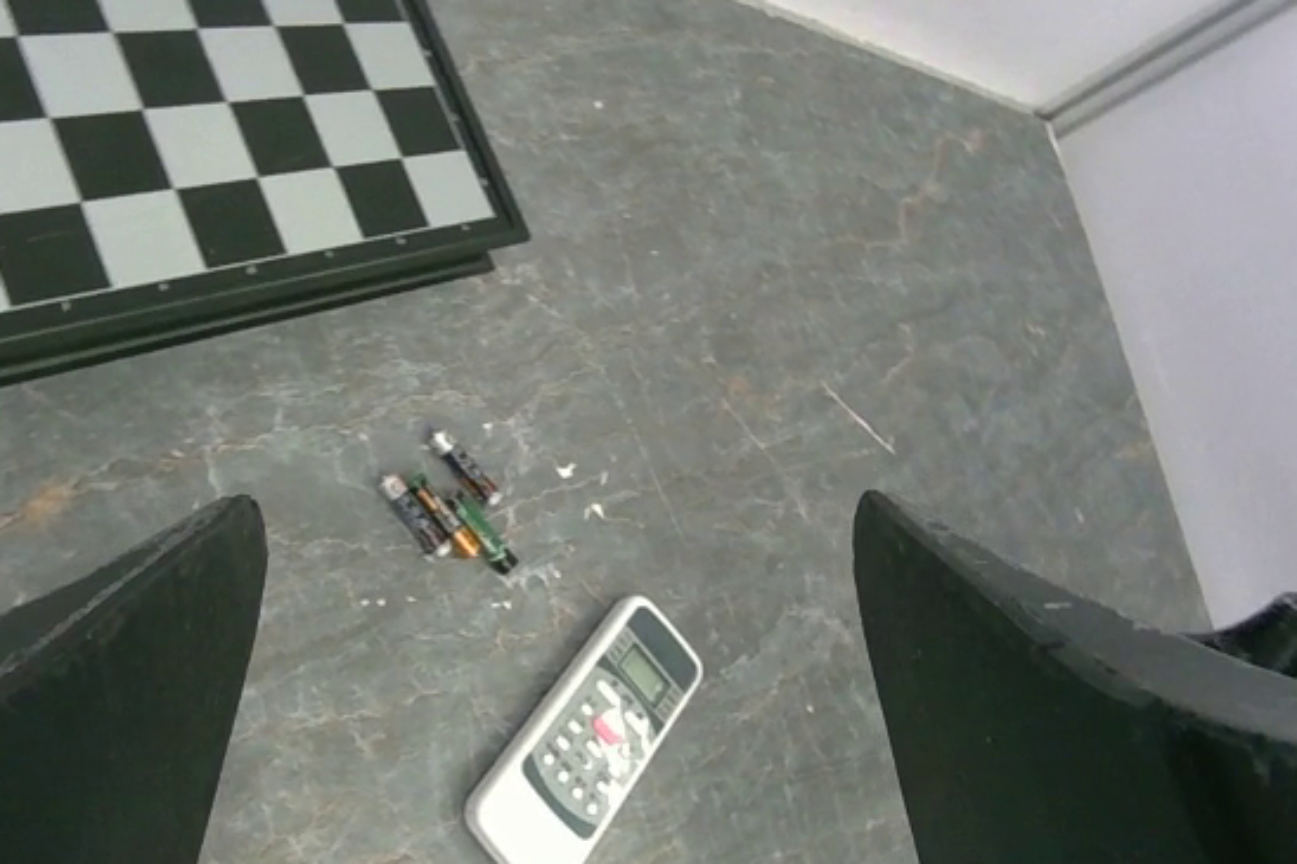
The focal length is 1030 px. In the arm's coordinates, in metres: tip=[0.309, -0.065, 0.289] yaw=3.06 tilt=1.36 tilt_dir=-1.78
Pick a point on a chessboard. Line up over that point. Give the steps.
Chessboard: pixel (48, 166)
Where the gripper would land: (147, 723)
Gap right in the image ~ -0.073 m
Gap up in the image ~ 0.186 m
Image right, in the arm's axes = (cos(yaw), sin(yaw)) = (cos(3.06), sin(3.06)) = (-0.997, 0.082)
Image up, in the arm's axes = (-sin(yaw), cos(yaw)) = (-0.082, -0.997)
Move = gap right * image right + gap up * image up = -0.073 * (-0.997, 0.082) + 0.186 * (-0.082, -0.997) = (0.058, -0.191) m
Target = tip + move = (0.309, -0.065) + (0.058, -0.191) = (0.367, -0.256) m
Distance to move = sqrt(0.058**2 + (-0.191)**2) = 0.200 m
Lined up before moving (within 0.02 m)? 0.200 >= 0.02, so no
